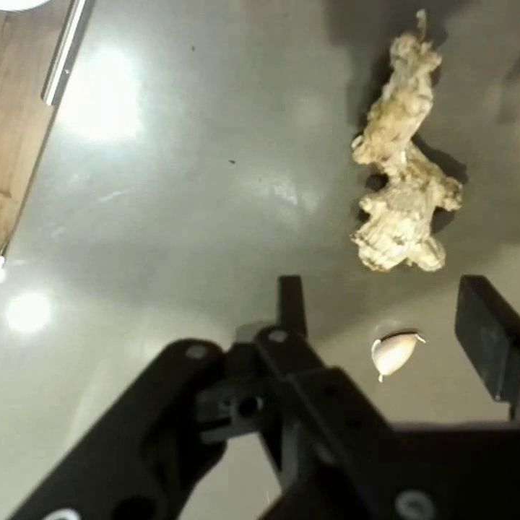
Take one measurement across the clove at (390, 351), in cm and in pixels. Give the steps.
Physical span ≈ 2.9 cm
Endpoints: (375, 364), (415, 332)
Span in the image = √((415 − 375)² + (364 − 332)²) = 51 px
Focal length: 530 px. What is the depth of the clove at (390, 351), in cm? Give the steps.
Distance = focal length × physical span ÷ span in the image = 530 × 2.9 ÷ 51 = 30.1 cm
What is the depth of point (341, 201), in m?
0.235
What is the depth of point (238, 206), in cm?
23.4
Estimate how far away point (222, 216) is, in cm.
23.7
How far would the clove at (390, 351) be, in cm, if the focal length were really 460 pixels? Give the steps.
Distance = focal length × physical span ÷ span in the image = 460 × 2.9 ÷ 51 = 26.2 cm
